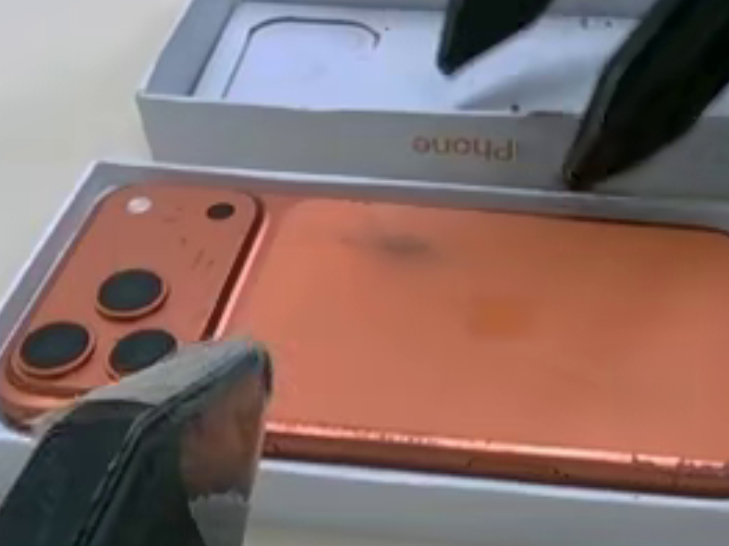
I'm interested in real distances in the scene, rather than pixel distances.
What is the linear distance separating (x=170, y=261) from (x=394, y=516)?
0.086 meters

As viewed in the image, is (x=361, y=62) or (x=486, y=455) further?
(x=361, y=62)

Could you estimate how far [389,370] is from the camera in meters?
0.233

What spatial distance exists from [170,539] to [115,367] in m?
0.161

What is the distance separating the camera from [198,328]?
24.4 cm

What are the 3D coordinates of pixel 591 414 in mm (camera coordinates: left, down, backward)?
(-46, 29, -219)

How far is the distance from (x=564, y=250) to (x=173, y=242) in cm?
9.2

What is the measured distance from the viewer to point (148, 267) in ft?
0.851

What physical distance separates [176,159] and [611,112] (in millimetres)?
121

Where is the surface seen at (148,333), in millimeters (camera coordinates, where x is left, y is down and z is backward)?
(45, 13, -242)

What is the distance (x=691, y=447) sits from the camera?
21.0 cm

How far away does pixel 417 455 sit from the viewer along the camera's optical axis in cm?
21.6

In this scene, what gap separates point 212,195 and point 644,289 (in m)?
0.108

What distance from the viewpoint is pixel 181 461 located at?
8.1cm

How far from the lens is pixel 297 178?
279mm

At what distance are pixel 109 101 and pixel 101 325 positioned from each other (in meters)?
0.101

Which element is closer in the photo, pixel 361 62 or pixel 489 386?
pixel 489 386

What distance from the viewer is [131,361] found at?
236 mm

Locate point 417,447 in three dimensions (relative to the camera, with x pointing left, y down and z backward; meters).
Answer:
(-0.011, 0.035, -0.217)

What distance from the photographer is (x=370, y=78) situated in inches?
13.09
